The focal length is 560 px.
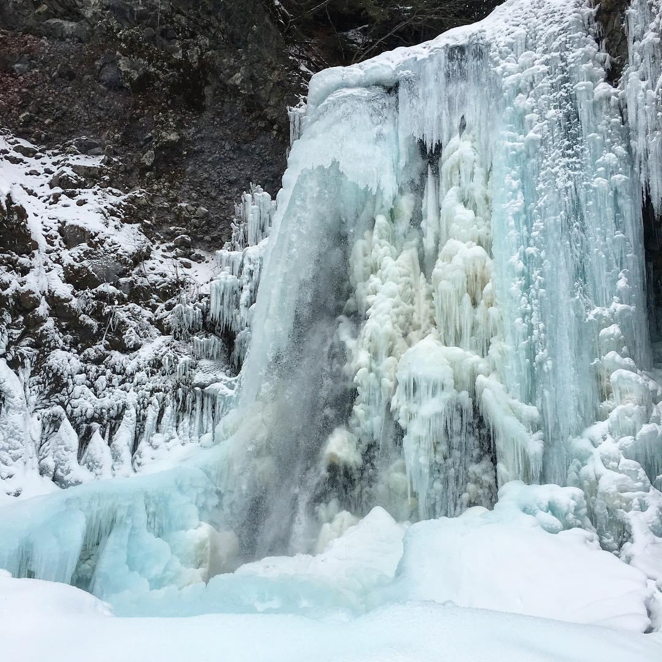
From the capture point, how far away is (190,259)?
312 inches

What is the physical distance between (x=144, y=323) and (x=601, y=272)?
5.34 m

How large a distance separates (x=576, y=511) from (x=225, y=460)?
3309 mm

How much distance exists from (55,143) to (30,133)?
358mm

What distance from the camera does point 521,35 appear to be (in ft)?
16.6

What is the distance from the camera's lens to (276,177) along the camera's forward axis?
858 centimetres

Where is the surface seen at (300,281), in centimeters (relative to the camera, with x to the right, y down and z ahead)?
(-33, -54, 596)

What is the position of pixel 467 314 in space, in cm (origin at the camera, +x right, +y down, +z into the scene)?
(120, -15, 490)

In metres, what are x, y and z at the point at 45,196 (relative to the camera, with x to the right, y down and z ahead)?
(-3.86, -1.82, 7.51)

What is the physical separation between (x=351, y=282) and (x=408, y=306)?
0.77m

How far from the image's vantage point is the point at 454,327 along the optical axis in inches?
195

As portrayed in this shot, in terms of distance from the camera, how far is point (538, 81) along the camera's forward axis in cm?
489

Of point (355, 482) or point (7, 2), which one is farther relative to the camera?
point (7, 2)

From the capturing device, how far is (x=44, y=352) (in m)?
6.77

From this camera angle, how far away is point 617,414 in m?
4.00

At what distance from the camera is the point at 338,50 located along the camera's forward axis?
388 inches

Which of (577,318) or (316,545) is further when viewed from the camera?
(316,545)

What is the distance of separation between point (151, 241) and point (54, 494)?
406 cm

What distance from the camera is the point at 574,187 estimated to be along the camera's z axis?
180 inches

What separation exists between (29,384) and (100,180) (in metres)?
3.11

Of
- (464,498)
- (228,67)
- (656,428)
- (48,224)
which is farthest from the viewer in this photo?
(228,67)

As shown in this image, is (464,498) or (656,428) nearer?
(656,428)

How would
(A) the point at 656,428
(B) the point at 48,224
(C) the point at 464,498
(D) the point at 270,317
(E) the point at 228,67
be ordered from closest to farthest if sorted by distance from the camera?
(A) the point at 656,428
(C) the point at 464,498
(D) the point at 270,317
(B) the point at 48,224
(E) the point at 228,67
